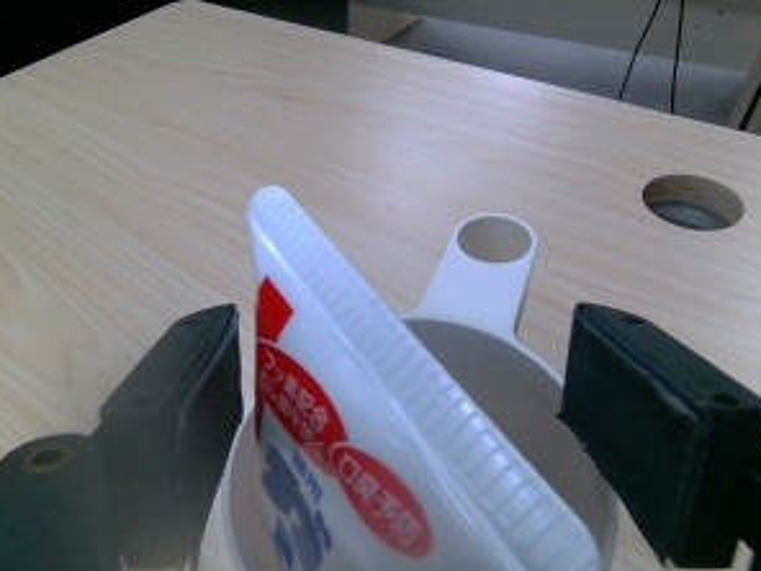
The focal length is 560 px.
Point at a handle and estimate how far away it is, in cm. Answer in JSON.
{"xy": [474, 297], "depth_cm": 13.9}
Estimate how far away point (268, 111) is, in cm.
41.1
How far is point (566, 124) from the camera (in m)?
0.36
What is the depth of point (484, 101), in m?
0.39
